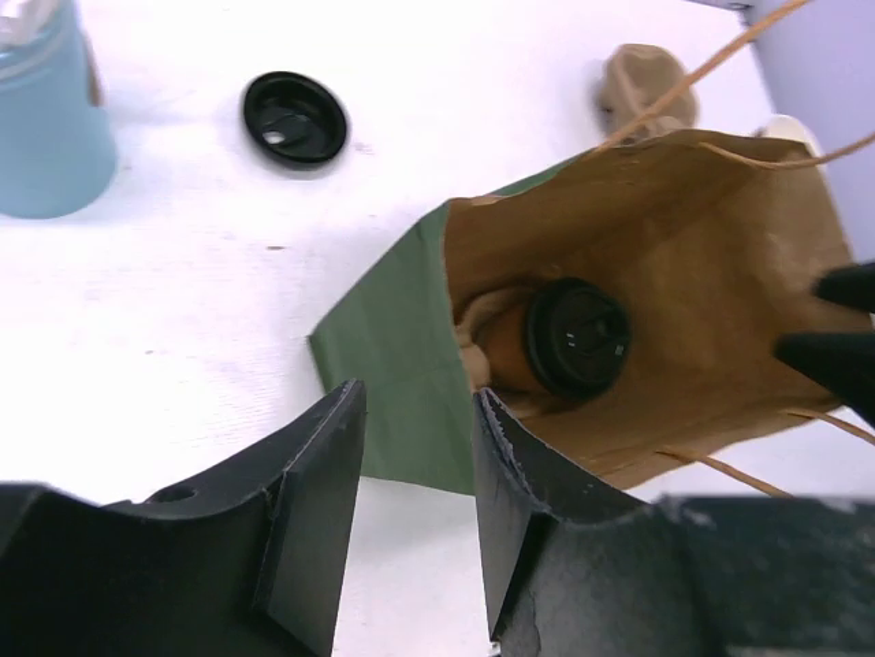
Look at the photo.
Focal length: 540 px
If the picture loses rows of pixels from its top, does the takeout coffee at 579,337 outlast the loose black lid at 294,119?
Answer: yes
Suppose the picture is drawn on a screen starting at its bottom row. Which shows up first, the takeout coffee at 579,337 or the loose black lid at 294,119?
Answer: the takeout coffee
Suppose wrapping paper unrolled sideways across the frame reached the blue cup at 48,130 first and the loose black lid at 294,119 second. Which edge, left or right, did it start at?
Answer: left
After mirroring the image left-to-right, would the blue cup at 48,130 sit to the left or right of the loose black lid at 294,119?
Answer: right
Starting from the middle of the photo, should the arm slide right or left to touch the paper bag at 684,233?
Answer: right
